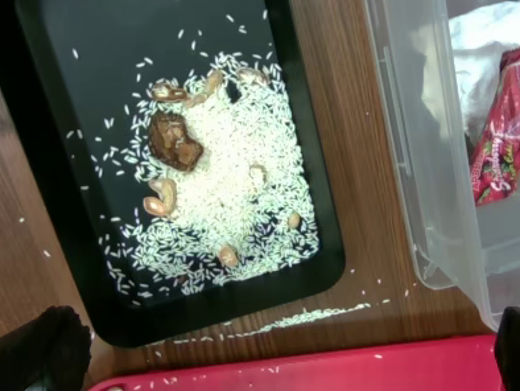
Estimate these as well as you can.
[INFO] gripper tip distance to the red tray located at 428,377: 0.369 meters.
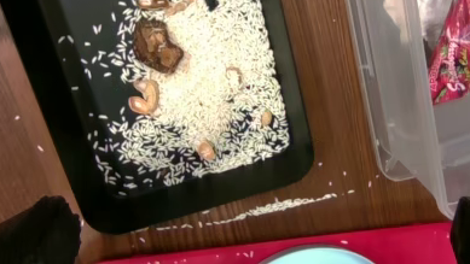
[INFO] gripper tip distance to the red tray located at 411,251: 0.375 meters.
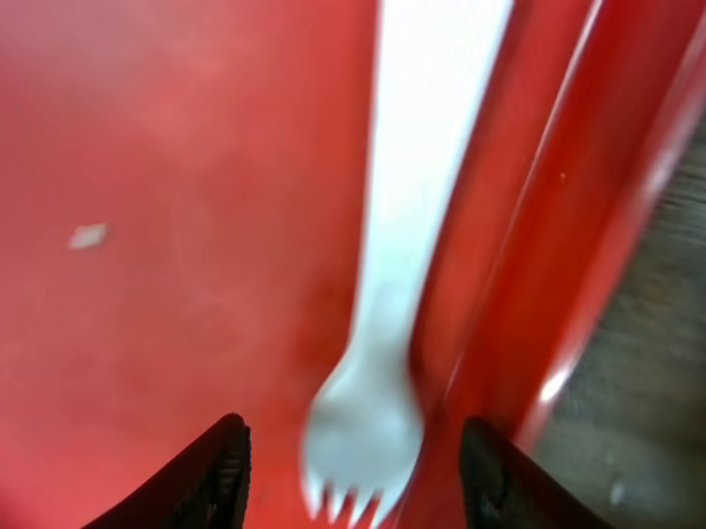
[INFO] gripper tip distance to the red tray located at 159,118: 0.074 meters.
